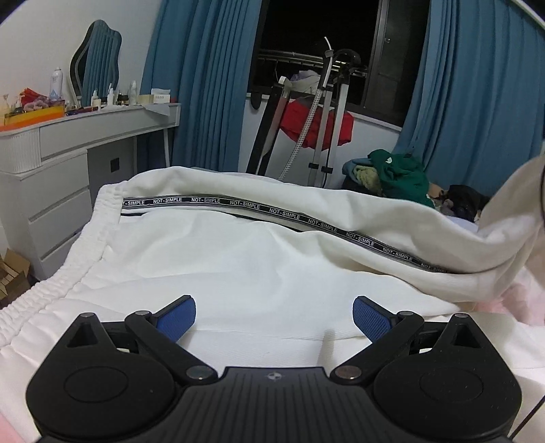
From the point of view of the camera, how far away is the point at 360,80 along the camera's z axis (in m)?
1.760

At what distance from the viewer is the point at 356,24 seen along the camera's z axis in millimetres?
1519

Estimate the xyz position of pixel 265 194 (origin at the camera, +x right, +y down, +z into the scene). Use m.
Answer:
(-0.009, -0.057, 0.345)

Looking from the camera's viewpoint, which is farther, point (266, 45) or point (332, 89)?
point (266, 45)

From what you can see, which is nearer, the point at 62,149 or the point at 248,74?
the point at 62,149

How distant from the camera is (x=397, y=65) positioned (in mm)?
1556

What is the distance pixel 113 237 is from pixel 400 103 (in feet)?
7.118

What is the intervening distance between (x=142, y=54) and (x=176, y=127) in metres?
0.808

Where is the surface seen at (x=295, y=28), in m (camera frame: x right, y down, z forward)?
(0.207, -1.860, 1.733)

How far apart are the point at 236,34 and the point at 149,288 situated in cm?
207.2

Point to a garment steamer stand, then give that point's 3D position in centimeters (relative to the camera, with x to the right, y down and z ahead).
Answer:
(326,113), at (29.2, -66.4, 125.7)

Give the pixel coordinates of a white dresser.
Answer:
(68, 153)

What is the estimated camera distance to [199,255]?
0.911ft

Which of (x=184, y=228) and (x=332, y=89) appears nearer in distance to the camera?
(x=184, y=228)

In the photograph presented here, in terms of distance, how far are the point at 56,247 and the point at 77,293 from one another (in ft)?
3.590

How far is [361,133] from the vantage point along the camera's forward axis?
172.4cm

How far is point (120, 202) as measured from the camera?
32.3 cm

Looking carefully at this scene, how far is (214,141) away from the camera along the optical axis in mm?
1901

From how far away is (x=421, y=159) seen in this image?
163.6 centimetres
